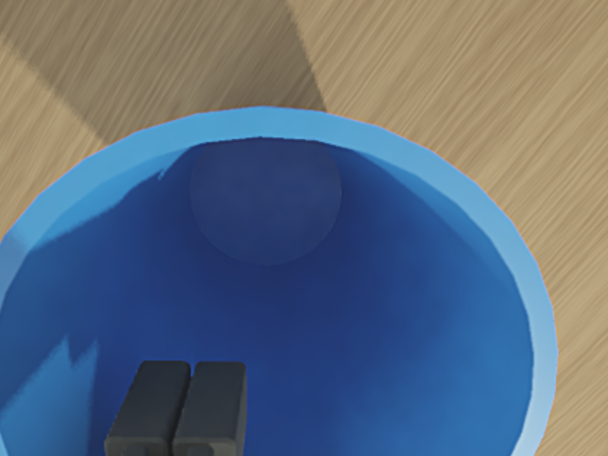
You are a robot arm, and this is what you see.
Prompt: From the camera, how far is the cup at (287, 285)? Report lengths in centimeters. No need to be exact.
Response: 16 centimeters.

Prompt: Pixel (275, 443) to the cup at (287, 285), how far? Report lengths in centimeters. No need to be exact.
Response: I get 6 centimeters.

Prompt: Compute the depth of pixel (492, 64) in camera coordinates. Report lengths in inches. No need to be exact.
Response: About 6 inches from the camera.

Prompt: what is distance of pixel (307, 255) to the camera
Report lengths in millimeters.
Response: Around 173 millimeters.

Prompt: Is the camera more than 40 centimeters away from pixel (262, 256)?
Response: No.

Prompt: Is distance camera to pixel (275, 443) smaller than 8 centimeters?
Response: No.

